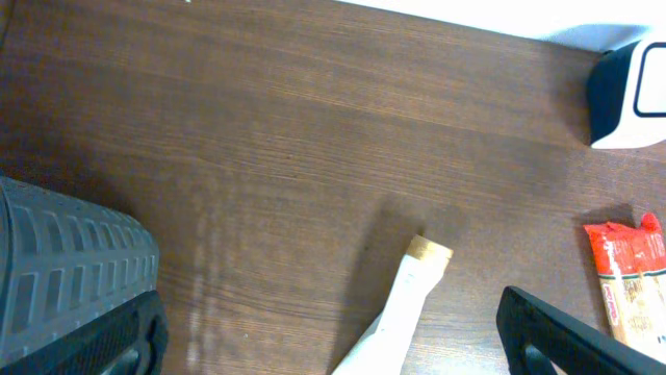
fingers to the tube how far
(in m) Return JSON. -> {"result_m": 0.359}
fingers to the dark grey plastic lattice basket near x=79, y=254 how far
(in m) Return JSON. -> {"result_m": 0.230}
